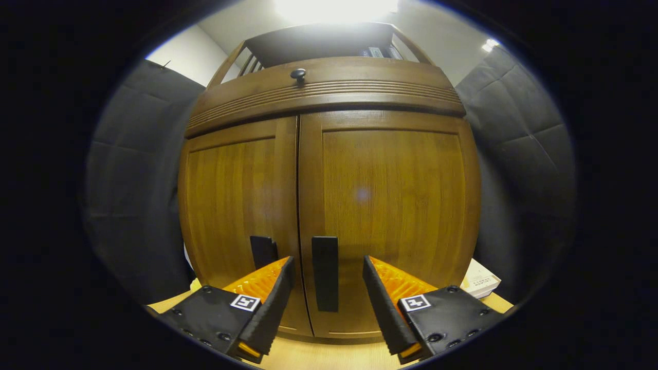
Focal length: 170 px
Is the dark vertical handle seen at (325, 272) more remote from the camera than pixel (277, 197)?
No.
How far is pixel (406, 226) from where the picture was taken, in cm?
19.2 cm.
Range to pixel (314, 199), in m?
0.208 m.
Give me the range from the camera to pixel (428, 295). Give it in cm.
6.4 cm.
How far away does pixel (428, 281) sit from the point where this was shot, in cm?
18.3 cm.
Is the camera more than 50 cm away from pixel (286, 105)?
No.
